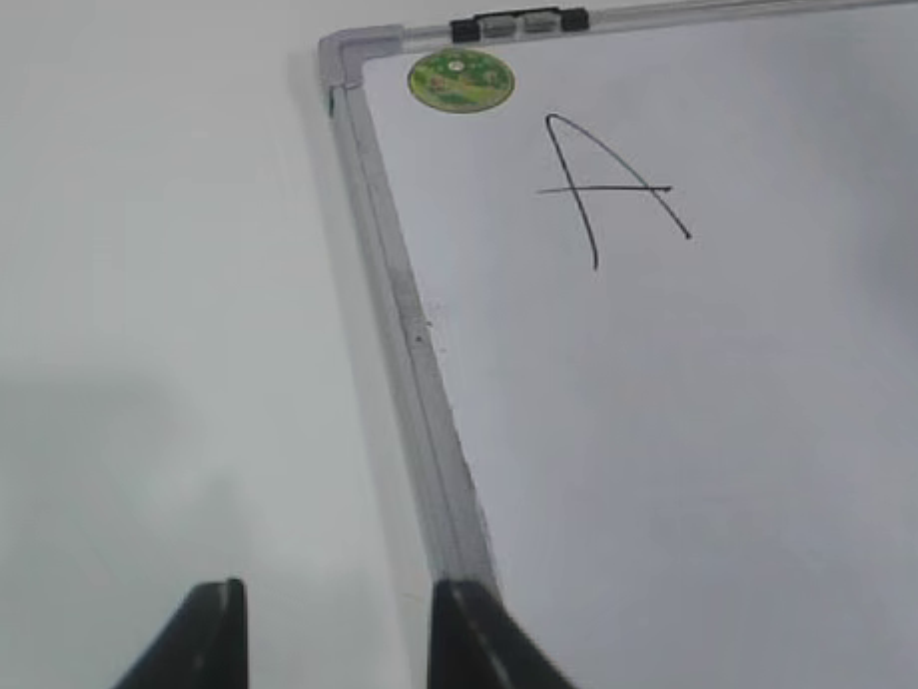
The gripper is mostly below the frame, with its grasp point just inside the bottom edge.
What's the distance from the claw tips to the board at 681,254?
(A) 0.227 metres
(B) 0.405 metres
(B)
